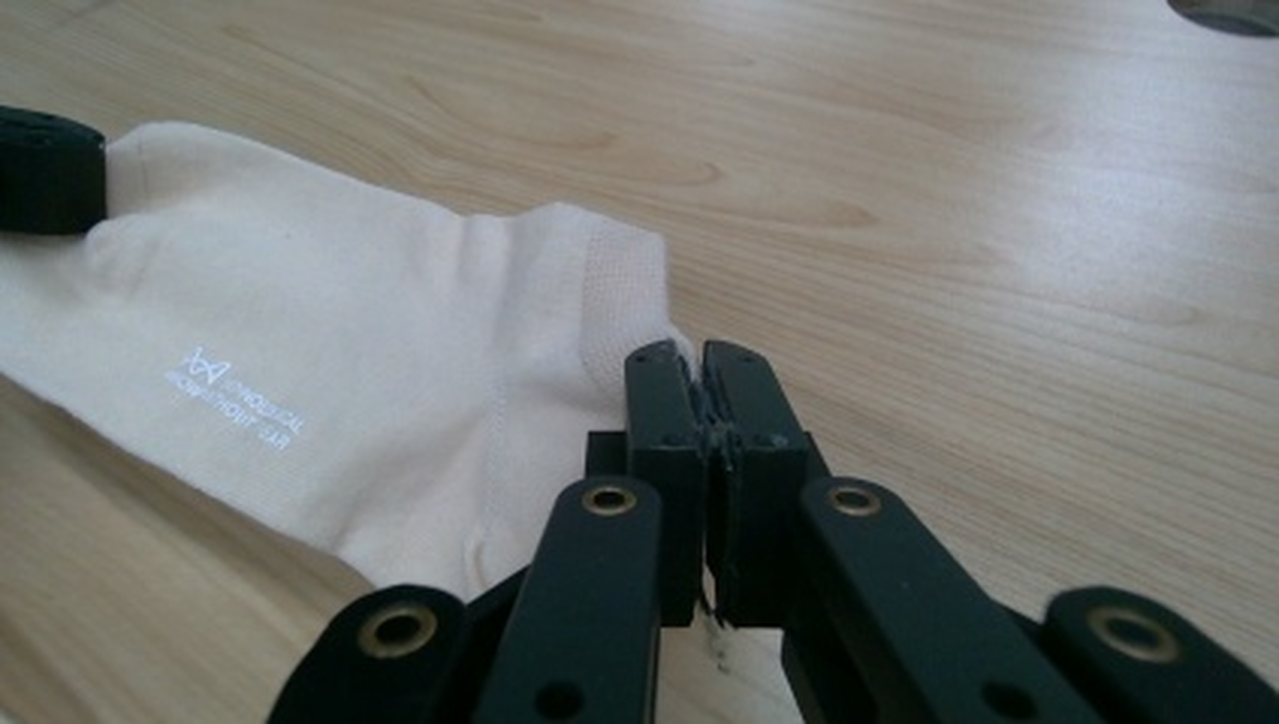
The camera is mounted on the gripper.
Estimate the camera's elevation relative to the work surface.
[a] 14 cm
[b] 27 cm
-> [a] 14 cm
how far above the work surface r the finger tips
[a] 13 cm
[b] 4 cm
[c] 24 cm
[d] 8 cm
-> [b] 4 cm
